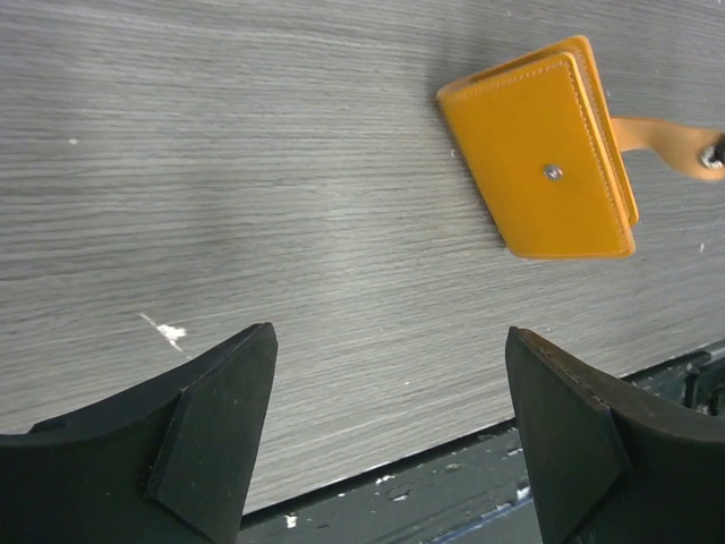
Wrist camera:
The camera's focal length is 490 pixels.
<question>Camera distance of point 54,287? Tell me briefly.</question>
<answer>The distance between the lens and point 54,287 is 19.2 centimetres.</answer>
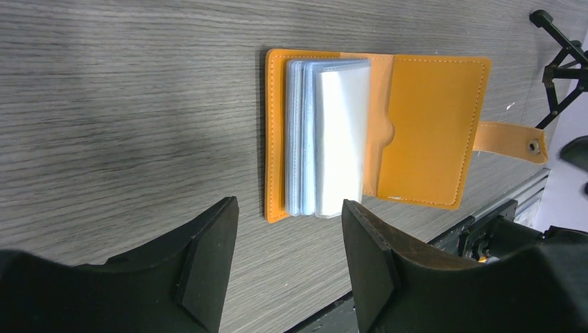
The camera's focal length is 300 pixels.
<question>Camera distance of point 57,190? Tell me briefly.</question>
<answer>The distance between the lens and point 57,190 is 12.1 centimetres.</answer>
